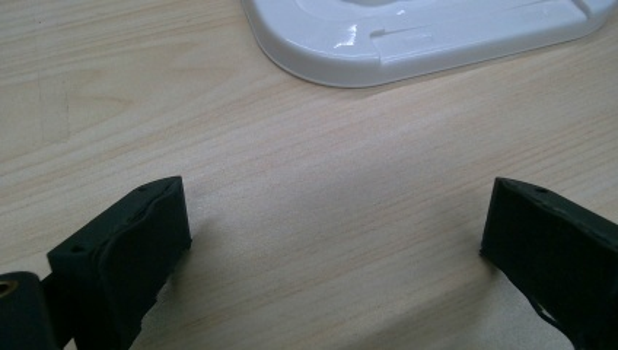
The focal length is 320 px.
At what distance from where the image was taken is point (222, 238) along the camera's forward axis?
0.328 ft

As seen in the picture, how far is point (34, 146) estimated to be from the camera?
0.379 ft

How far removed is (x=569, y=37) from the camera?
0.14 m

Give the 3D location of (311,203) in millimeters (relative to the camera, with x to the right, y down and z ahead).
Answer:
(1, 9, 105)

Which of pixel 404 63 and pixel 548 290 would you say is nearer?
pixel 548 290

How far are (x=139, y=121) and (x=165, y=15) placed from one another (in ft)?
0.20

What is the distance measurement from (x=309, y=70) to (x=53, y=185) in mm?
100

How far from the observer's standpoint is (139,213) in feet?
0.22

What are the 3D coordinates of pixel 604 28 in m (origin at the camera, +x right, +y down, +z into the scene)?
(0.131, -0.065, 0.140)

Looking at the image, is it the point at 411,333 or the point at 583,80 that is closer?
the point at 411,333

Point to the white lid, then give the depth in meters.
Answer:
(429, 37), 0.125 meters

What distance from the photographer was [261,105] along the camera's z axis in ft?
0.40

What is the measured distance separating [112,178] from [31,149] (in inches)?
1.40

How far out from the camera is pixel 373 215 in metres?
0.10

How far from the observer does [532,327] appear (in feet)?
0.29

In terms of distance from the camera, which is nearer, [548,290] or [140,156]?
[548,290]

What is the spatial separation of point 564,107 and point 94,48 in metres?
0.20

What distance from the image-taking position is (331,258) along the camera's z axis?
97mm
